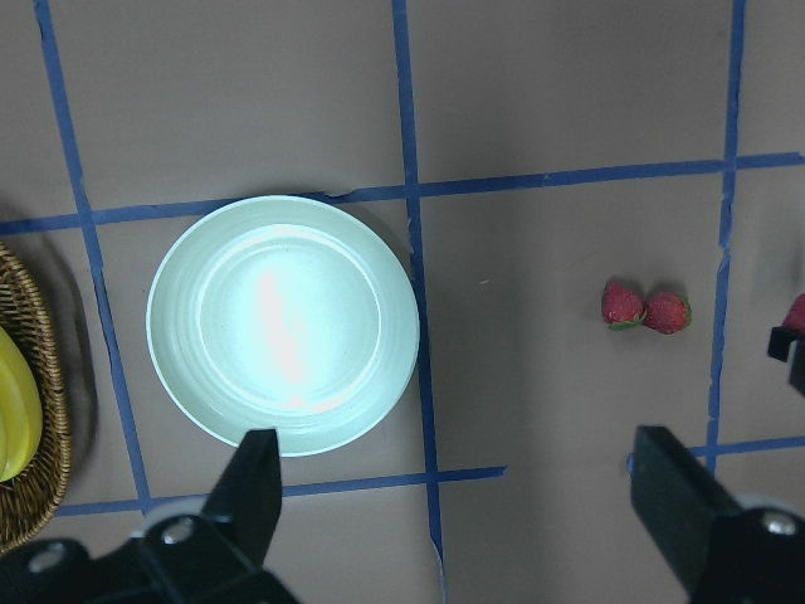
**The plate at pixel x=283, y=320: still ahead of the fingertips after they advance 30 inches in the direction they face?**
no

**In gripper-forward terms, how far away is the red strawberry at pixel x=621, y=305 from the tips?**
0.283 meters

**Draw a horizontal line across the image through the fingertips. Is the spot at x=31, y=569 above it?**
no

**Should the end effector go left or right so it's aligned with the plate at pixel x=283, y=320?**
left

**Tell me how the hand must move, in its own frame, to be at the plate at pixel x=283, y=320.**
0.116 meters left, 0.036 meters down, 0.283 meters forward

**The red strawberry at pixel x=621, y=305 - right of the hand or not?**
yes

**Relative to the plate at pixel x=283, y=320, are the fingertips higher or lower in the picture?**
lower

